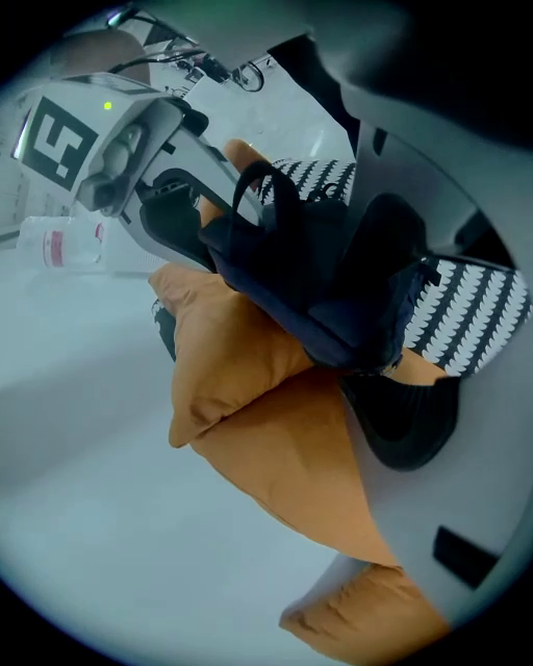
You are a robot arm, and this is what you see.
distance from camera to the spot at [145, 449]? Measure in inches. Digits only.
6.8
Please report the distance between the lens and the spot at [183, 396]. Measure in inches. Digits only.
4.8
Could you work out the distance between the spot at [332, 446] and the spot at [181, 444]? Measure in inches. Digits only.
5.1
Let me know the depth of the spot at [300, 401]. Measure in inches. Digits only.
5.8
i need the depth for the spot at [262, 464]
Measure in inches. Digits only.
4.4
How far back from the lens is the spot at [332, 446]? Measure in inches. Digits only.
4.3
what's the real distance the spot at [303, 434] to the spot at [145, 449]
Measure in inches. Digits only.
9.5
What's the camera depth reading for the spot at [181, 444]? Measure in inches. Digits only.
4.3
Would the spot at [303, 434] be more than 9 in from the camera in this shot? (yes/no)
No
